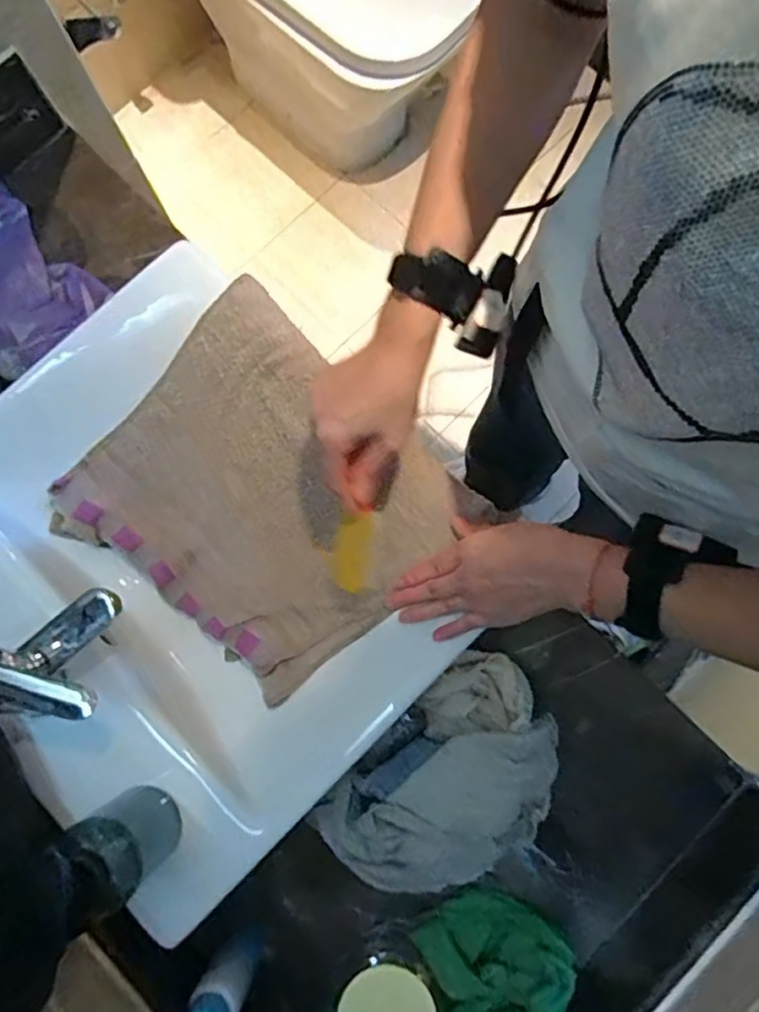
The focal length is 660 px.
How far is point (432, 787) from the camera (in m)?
0.588
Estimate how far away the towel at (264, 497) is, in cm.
62.9
